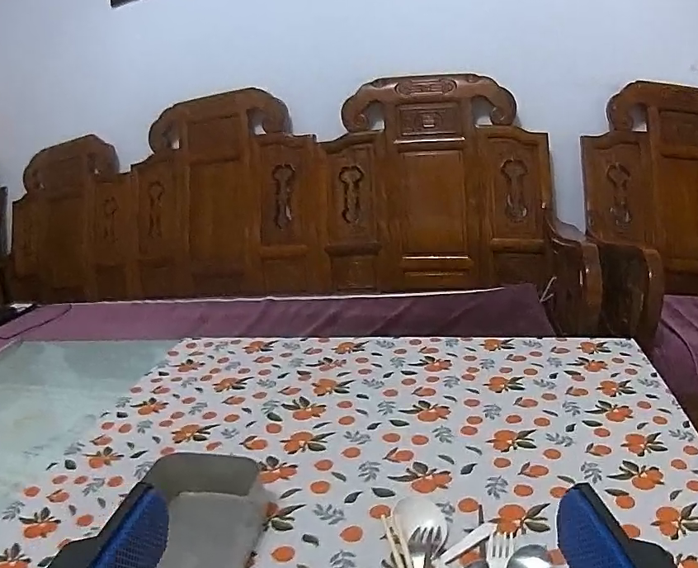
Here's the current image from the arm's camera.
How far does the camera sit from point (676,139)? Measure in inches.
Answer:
Looks like 50.4 in.
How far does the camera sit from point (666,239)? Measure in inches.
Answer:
Looks like 51.9 in.
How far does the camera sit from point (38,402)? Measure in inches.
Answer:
Looks like 30.3 in.
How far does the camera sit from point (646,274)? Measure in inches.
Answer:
Looks like 33.3 in.
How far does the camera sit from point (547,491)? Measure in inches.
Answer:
Looks like 18.1 in.
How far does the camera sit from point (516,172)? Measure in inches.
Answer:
Looks like 56.0 in.
